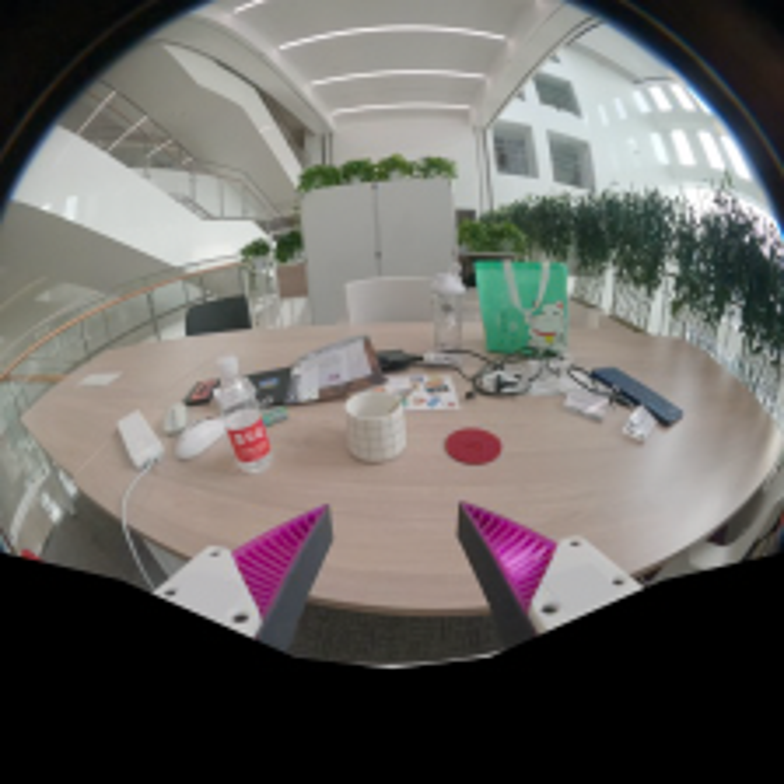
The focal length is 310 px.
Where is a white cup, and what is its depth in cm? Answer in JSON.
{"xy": [376, 425], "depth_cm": 41.1}
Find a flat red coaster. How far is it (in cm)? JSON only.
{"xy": [474, 446], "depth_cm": 46.0}
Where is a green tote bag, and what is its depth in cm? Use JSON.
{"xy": [509, 306], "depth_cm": 74.0}
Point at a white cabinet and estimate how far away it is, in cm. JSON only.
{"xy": [379, 239], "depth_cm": 273.2}
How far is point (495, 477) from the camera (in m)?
0.395
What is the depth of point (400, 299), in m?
1.179
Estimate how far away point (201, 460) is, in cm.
43.8
